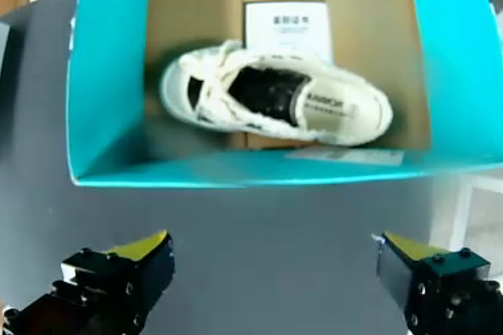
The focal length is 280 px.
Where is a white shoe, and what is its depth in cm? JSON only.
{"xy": [229, 88], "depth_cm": 28.3}
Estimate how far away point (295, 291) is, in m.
0.35
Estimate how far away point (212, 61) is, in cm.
26.3
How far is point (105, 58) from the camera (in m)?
0.24
